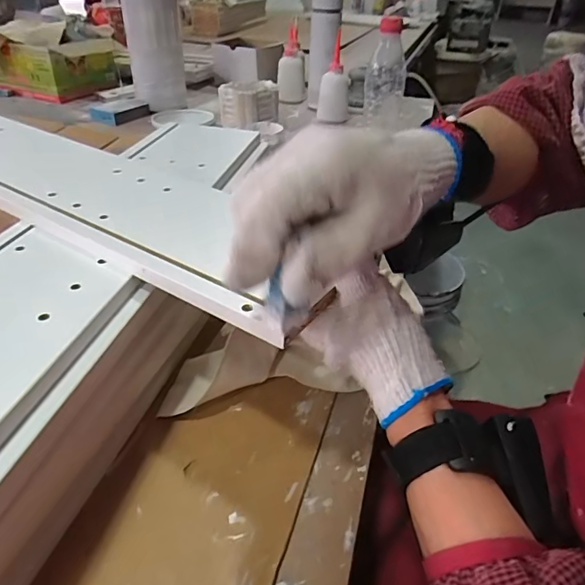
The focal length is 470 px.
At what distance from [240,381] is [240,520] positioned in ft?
0.33

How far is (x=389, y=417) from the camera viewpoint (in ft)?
0.88

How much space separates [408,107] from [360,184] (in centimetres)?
98.2

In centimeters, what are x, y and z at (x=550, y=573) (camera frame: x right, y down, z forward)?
(10.8, 11.8, 19.7)

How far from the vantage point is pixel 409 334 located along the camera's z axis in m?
0.28

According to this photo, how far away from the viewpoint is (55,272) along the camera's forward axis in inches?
12.72

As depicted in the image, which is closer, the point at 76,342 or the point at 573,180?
the point at 76,342

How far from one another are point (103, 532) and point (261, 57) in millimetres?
1135

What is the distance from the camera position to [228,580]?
264 millimetres

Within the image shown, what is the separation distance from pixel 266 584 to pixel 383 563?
0.14 m

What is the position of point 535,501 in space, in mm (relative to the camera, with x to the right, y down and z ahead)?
(135, 116, 260)

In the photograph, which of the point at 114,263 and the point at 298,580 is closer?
the point at 298,580

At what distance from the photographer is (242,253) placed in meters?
0.21

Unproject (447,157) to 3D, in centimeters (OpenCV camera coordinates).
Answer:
(8.6, -7.5, 26.1)

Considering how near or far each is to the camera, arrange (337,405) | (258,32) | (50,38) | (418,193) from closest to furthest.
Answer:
1. (418,193)
2. (337,405)
3. (50,38)
4. (258,32)

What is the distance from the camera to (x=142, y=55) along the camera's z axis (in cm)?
94.7

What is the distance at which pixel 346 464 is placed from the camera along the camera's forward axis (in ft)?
1.09

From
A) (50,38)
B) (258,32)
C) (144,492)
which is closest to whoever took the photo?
(144,492)

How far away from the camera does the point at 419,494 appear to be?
24.8 centimetres

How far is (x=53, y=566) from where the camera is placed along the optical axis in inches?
10.42

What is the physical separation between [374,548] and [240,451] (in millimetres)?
142

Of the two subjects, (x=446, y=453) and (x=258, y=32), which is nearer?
(x=446, y=453)

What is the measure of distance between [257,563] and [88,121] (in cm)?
91.0
